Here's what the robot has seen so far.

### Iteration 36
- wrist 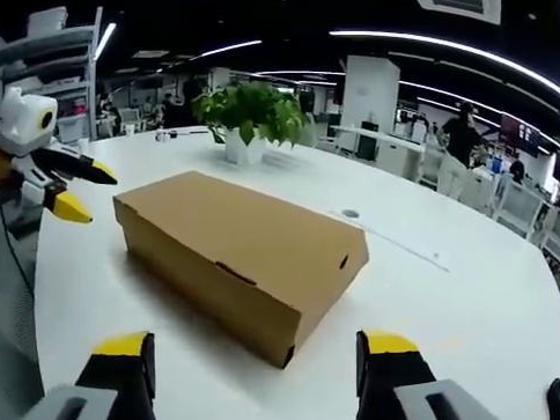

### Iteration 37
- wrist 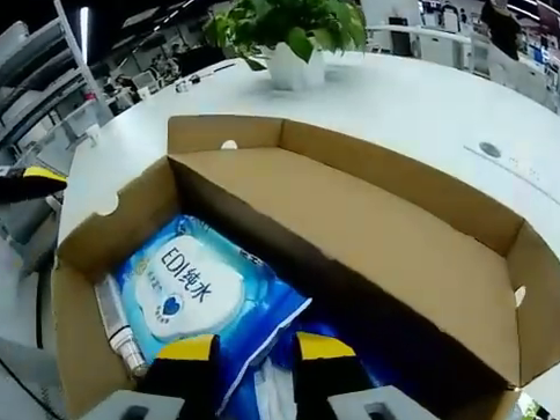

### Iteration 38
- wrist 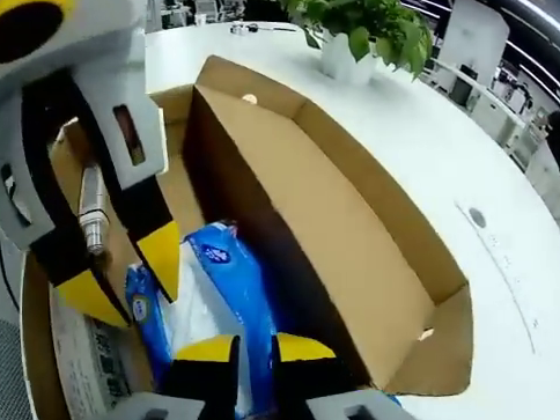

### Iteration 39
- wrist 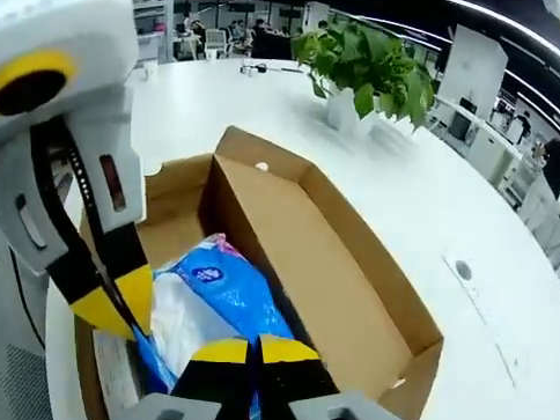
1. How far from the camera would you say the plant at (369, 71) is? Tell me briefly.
Roughly 44.1 cm.
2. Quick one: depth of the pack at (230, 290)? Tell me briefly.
Looks like 13.5 cm.
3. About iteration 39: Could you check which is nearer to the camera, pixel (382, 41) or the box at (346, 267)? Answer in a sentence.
The box at (346, 267) sits closer.
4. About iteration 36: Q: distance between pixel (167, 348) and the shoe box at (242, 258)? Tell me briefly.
Close to 12.3 cm.
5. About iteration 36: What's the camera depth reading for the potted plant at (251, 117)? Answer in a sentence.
It's 70.5 cm away.
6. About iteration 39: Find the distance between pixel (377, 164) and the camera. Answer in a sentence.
I'd estimate 51.3 cm.
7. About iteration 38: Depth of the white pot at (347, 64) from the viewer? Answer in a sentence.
That's 49.3 cm.
